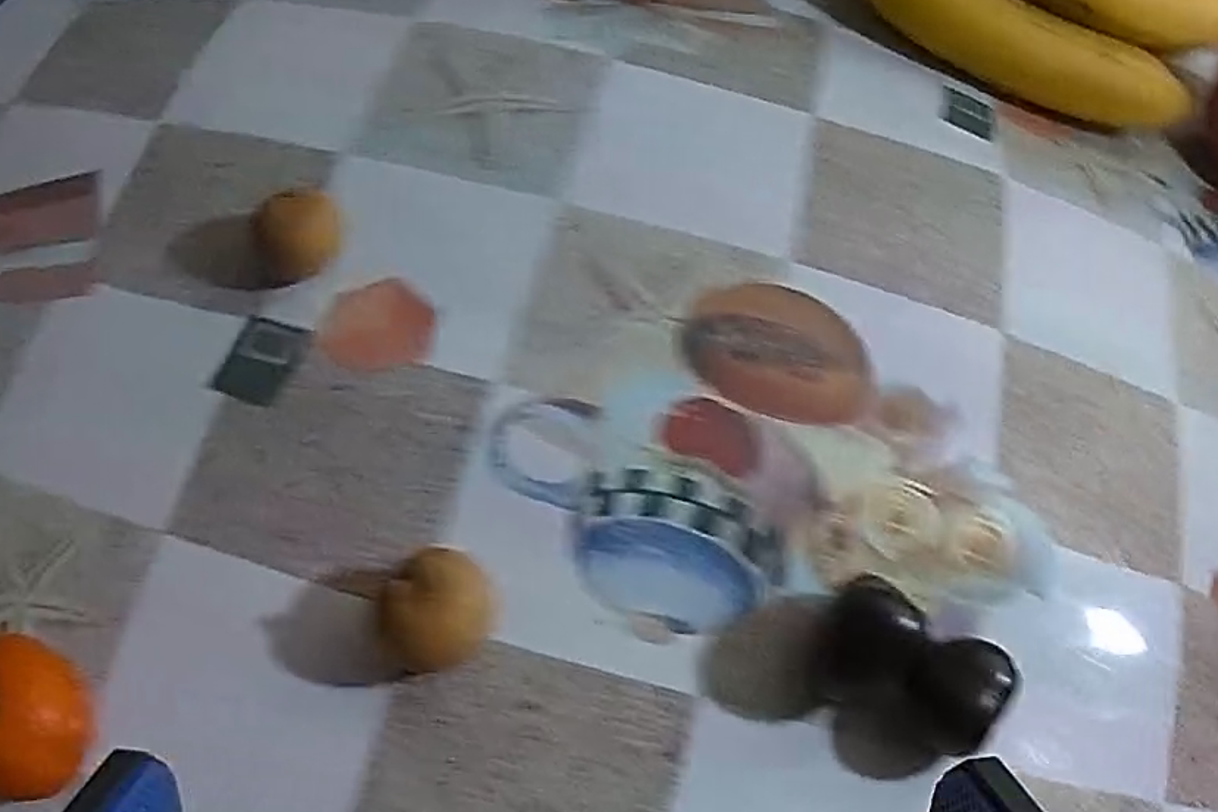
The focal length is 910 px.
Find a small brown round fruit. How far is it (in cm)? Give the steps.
Pixel: (437, 609)
Edge pixels: (389, 649), (482, 572)
Apparent size = sqrt((482 - 389)^2 + (649 - 572)^2) = 121 px
Real size: about 2.5 cm
Depth = focal length * real size / apparent size = 910 * 2.5 / 121 = 18.8 cm
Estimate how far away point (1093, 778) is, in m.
0.19
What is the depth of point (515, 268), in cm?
23.9
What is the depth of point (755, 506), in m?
0.22
